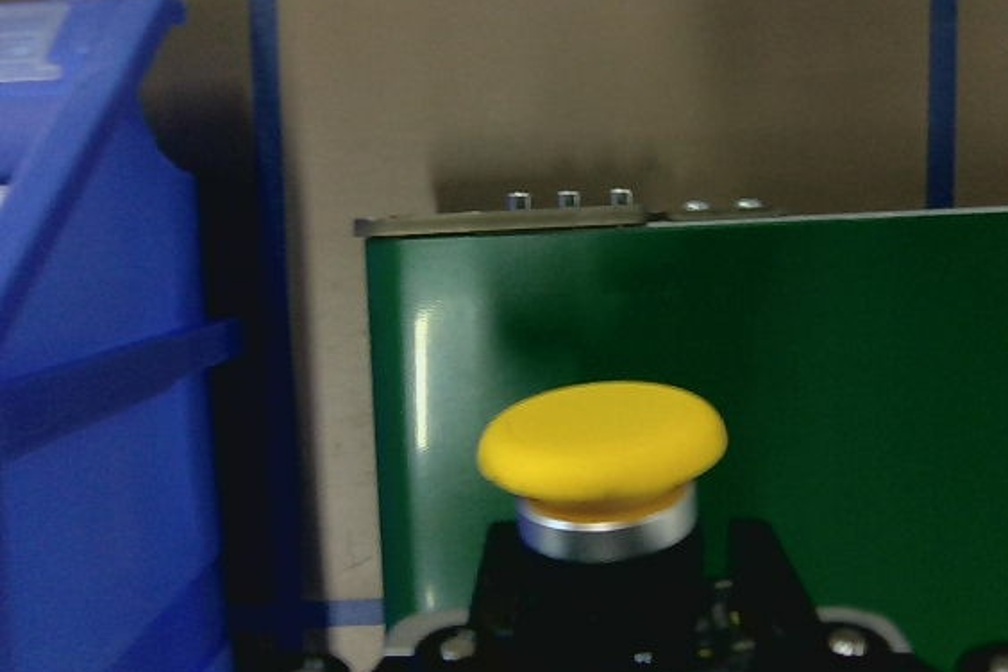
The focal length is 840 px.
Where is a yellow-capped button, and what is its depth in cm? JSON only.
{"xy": [601, 451], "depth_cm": 14.1}
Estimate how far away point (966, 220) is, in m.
0.24
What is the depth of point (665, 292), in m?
0.24
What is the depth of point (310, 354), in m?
0.31
